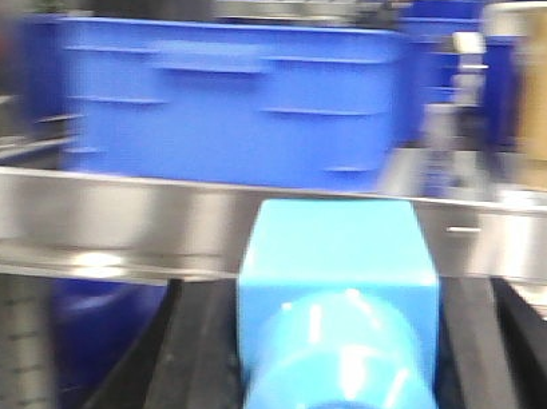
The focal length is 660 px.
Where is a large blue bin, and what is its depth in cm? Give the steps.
Position in the image: (244, 104)
Edge pixels: (235, 182), (241, 25)
Size in the image = √((241 − 235)² + (182 − 25)²) = 157 px
Real size ≈ 15.2 cm
Distance from the camera = focal length × real size / size in the image = 660 × 15.2 / 157 = 63.9 cm
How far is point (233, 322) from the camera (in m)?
0.101
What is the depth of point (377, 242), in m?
0.110
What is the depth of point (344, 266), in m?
0.102
